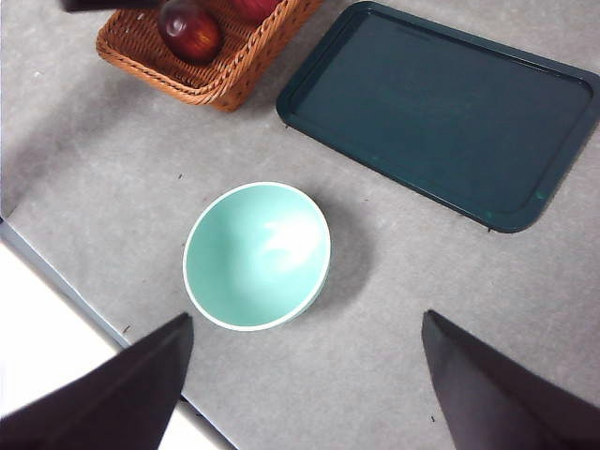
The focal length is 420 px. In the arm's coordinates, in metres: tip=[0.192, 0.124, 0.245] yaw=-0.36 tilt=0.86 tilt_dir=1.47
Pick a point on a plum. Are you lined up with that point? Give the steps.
Plum: at (189, 31)
Spot straight below the gripper: (392, 390)
Offset right in the image ≈ -0.172 m
Offset up in the image ≈ 0.344 m
Image right, in the arm's axes = (cos(yaw), sin(yaw)) = (cos(-0.36), sin(-0.36)) = (0.936, -0.352)
Image up, in the arm's axes = (-sin(yaw), cos(yaw)) = (0.352, 0.936)
Move = offset right × image right + offset up × image up = -0.172 × (0.936, -0.352) + 0.344 × (0.352, 0.936) = (-0.040, 0.383) m
Target = tip + move = (0.192, 0.124) + (-0.040, 0.383) = (0.152, 0.507) m
Length of the move = √((-0.040)² + 0.383²) = 0.385 m
Lined up (within 0.02 m)? 0.385 ≥ 0.02, so no
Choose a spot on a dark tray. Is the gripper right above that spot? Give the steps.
Dark tray: at (441, 112)
Spot straight below the gripper: (392, 390)
Offset right in the image ≈ 0.064 m
Offset up in the image ≈ 0.235 m
Image right, in the arm's axes = (cos(yaw), sin(yaw)) = (cos(-0.36), sin(-0.36)) = (0.936, -0.352)
Image up, in the arm's axes = (-sin(yaw), cos(yaw)) = (0.352, 0.936)
Move = offset right × image right + offset up × image up = 0.064 × (0.936, -0.352) + 0.235 × (0.352, 0.936) = (0.143, 0.197) m
Target = tip + move = (0.192, 0.124) + (0.143, 0.197) = (0.335, 0.321) m
Length of the move = √(0.143² + 0.197²) = 0.243 m
Lined up (within 0.02 m)? 0.243 ≥ 0.02, so no
